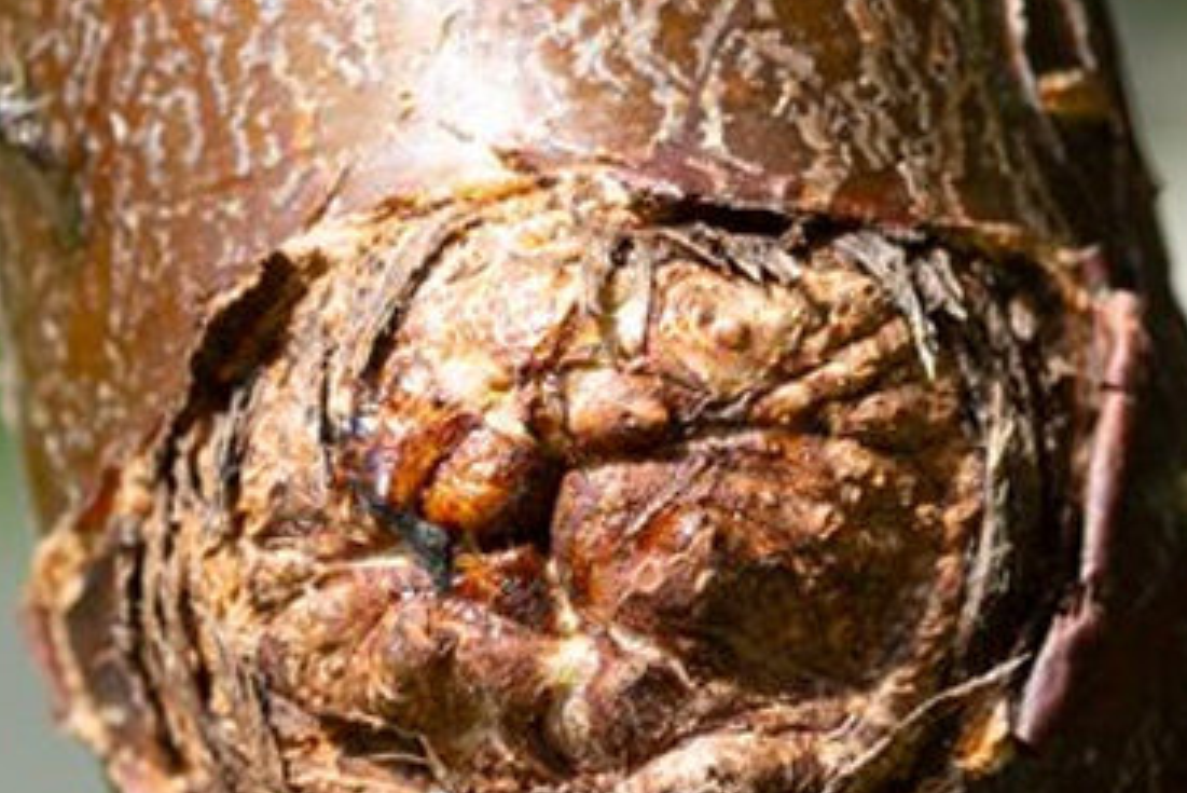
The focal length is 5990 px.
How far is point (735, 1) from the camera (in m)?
0.185
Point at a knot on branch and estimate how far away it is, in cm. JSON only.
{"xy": [580, 564], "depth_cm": 17.8}
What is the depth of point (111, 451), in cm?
19.2
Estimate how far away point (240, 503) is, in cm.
18.3
